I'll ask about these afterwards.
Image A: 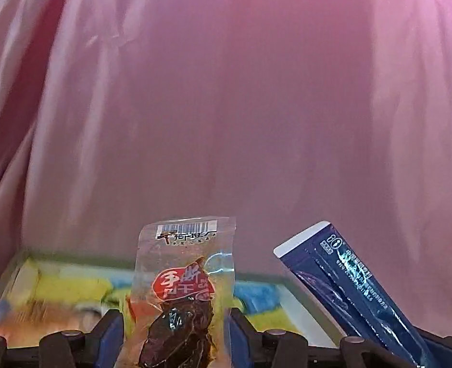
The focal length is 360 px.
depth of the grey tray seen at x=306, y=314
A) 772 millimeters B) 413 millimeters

B

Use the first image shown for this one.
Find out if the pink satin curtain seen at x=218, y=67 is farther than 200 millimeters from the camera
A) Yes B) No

A

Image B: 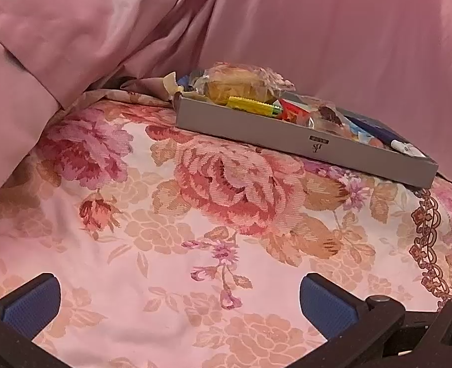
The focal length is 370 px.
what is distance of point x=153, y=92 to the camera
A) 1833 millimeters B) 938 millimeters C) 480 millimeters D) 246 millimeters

C

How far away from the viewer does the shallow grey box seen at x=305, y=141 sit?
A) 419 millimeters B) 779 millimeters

A

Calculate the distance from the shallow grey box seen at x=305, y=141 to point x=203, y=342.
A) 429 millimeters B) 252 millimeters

B

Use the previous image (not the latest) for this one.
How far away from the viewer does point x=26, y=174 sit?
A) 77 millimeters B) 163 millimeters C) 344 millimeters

C

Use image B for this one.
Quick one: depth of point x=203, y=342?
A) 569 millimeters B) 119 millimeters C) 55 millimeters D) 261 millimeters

D

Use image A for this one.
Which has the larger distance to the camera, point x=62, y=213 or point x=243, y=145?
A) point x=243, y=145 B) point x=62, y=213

A

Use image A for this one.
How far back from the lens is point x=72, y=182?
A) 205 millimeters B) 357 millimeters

B

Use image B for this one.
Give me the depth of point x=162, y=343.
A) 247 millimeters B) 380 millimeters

A

